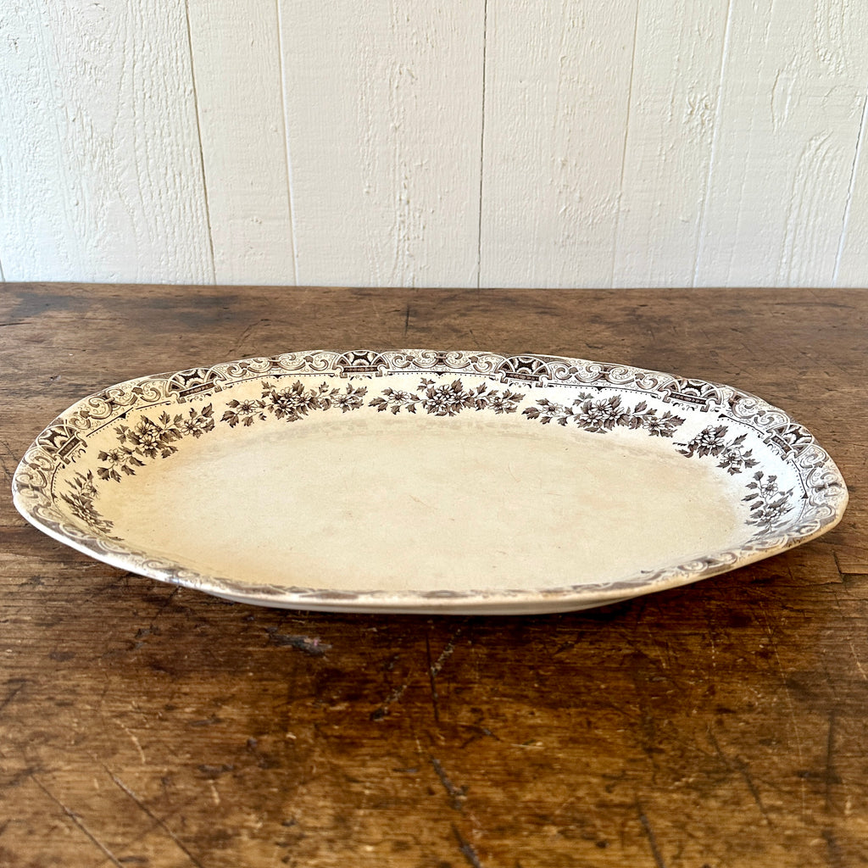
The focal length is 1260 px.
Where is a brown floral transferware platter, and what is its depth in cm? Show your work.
Location: (426, 483)
Endpoints: (13, 483), (845, 490)
Apparent size = sqrt((845 - 13)^2 + (490 - 483)^2) = 832 px
Physical size: about 39.5 cm
Distance from the camera = focal length * physical size / apparent size = 1260 * 39.5 / 832 = 59.8 cm
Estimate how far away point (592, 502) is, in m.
0.587
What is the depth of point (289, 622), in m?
0.514
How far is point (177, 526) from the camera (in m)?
0.565
